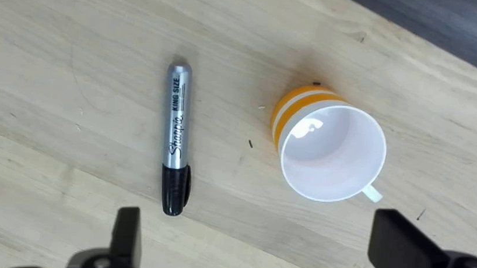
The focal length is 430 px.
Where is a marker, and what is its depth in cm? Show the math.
Pixel: (178, 137)
Endpoints: (176, 215), (177, 60)
Apparent size = sqrt((177 - 176)^2 + (215 - 60)^2) = 155 px
Actual size: about 14.1 cm
Depth = focal length * actual size / apparent size = 430 * 14.1 / 155 = 39.1 cm
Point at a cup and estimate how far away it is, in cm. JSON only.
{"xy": [326, 146], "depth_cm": 37.6}
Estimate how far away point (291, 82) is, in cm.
36.5
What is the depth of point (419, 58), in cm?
35.1
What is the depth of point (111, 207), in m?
0.427
